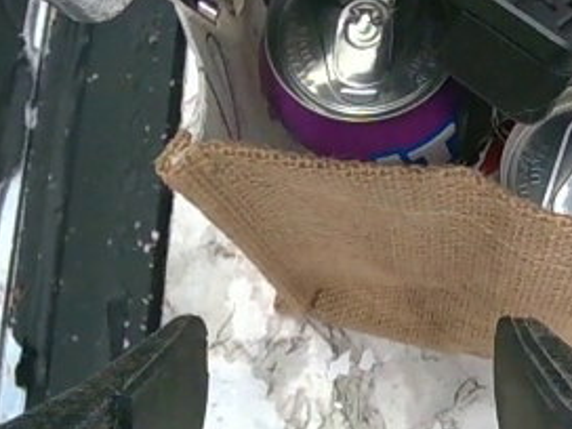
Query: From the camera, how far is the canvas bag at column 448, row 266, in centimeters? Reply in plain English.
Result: Estimated at 21.7 centimeters.
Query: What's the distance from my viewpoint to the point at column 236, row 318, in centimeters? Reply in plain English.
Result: About 33.6 centimeters.
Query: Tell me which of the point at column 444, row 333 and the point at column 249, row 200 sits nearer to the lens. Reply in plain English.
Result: The point at column 249, row 200 is in front.
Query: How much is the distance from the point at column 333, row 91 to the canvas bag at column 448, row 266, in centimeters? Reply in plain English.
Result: approx 5.5 centimeters
